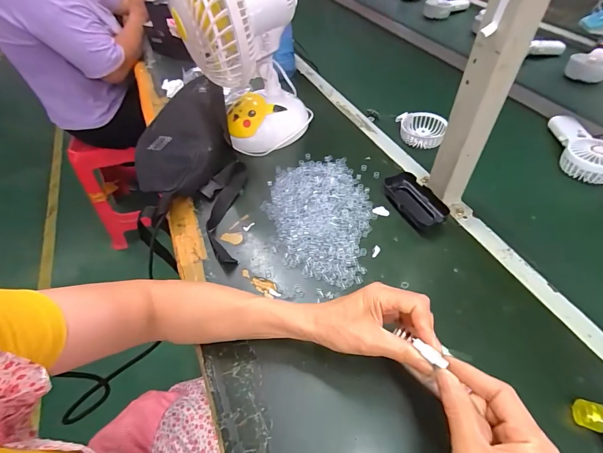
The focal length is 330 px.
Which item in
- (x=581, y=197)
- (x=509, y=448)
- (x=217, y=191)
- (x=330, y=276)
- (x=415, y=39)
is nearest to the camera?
(x=509, y=448)

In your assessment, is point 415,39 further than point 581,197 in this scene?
Yes

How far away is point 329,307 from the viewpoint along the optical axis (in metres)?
0.324

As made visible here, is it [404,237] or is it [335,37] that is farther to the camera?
[335,37]

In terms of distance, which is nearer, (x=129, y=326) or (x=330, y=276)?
(x=129, y=326)

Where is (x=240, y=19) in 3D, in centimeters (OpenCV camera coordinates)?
(-8.0, -27.4, 43.3)

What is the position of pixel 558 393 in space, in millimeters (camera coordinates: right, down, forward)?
(266, 172, 337)

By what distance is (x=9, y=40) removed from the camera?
0.852 meters

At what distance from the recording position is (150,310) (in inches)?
14.37

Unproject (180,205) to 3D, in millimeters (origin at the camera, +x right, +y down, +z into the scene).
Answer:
(-204, -35, 548)

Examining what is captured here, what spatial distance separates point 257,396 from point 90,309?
0.645ft

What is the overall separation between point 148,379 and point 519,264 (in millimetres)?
615

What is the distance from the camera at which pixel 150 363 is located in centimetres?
57.9

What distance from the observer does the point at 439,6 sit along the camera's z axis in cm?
109.1

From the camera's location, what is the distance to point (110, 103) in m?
1.023

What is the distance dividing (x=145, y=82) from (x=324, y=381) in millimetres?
893

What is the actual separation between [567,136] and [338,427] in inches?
25.47

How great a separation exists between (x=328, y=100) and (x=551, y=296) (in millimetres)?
563

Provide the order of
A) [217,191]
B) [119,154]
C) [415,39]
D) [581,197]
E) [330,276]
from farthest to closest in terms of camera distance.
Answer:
[119,154] > [415,39] > [581,197] > [217,191] > [330,276]

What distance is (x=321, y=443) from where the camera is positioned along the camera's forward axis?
33.1 cm

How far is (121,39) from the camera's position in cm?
102.0

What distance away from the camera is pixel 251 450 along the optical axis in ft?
1.066

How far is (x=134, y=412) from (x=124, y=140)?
93.7 cm
